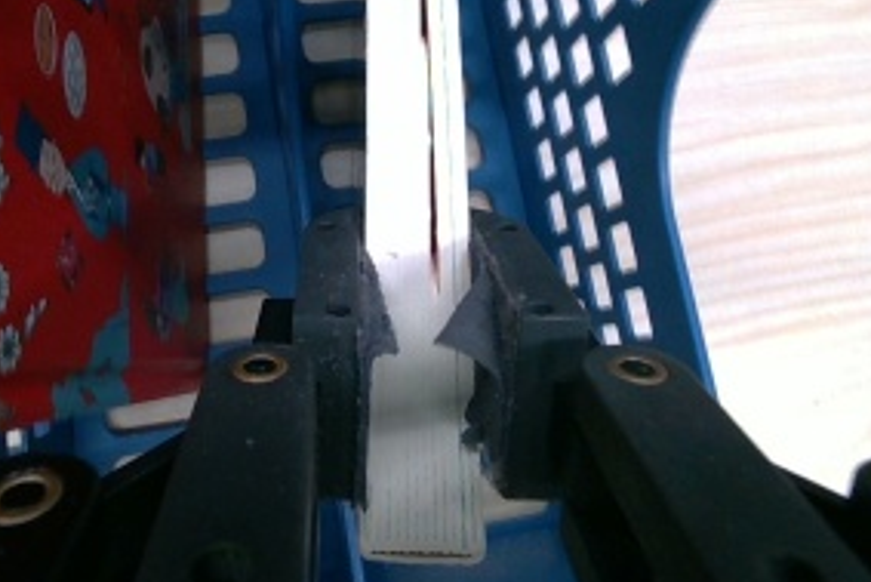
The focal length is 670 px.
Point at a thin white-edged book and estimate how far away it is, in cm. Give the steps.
Position in the image: (417, 173)
Edges: (364, 214), (469, 214)
Apparent size = 469 - 364 = 105 px
Real size ≈ 1.7 cm
Depth = focal length · real size / apparent size = 670 · 1.7 / 105 = 10.8 cm
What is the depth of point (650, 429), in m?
0.063
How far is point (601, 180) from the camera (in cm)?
17.8
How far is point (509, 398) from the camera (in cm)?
8.1
